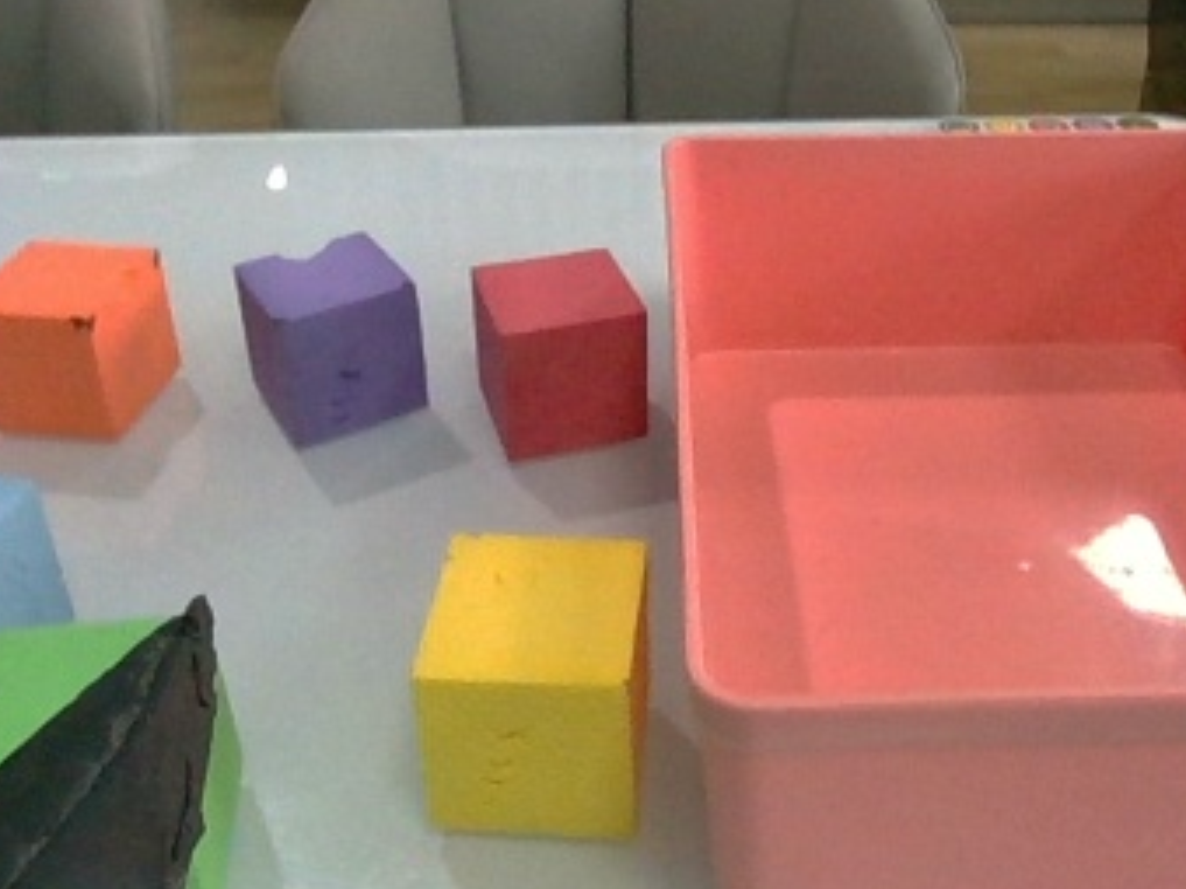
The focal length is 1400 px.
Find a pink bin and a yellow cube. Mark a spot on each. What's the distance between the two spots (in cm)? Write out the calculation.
Pink bin: at (1040, 810), depth: about 32.9 cm
Yellow cube: at (533, 684), depth: about 37.3 cm
Difference across the image: about 12.5 cm
Depth difference = 37.3 - 32.9 = 4.4 cm
Total distance = sqrt(difference across the image^2 + depth difference^2) = sqrt(12.5^2 + 4.4^2) = 13.3 cm
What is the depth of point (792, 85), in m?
1.024
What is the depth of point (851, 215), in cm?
60.0
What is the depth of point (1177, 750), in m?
0.319
